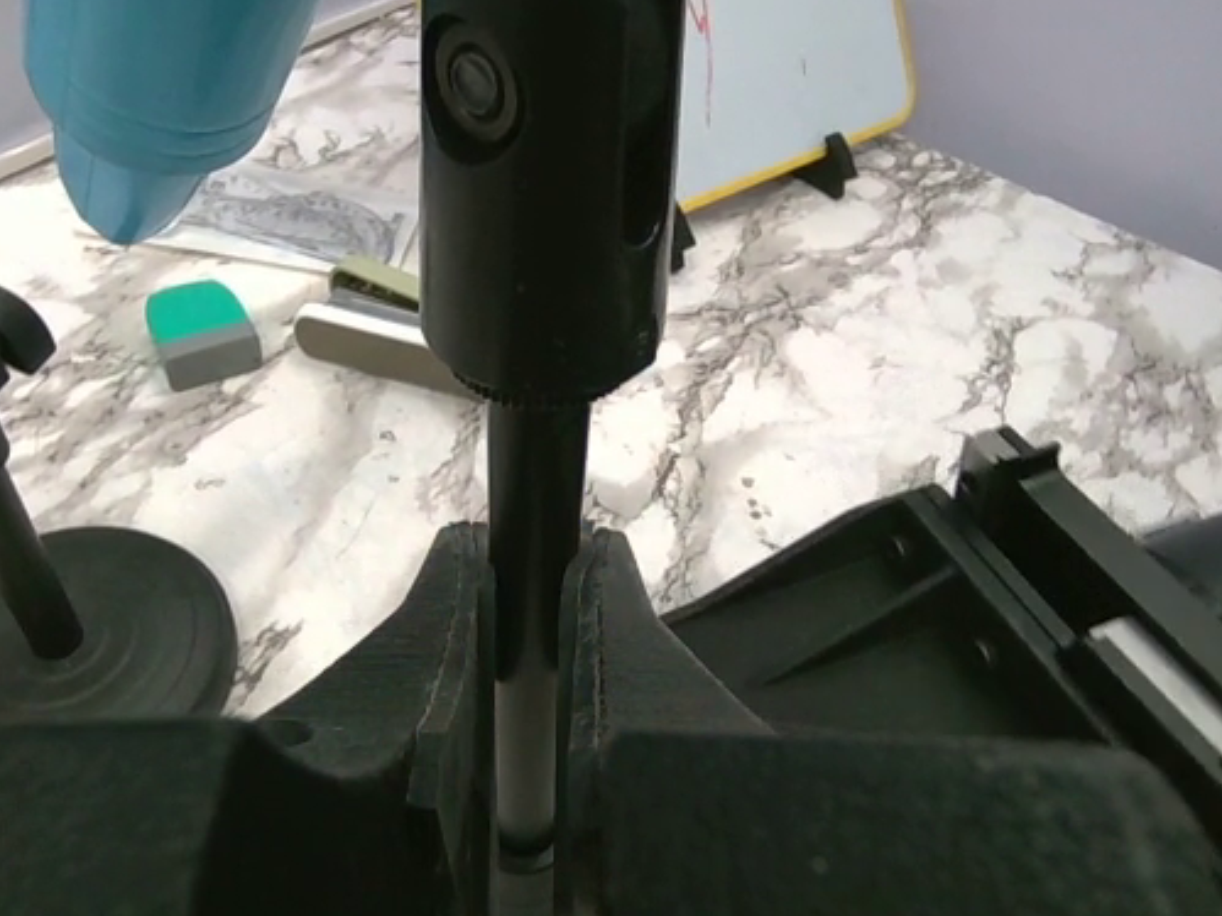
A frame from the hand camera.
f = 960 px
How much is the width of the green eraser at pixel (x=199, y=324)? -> 4.2 cm
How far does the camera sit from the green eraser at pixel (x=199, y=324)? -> 44.2 cm
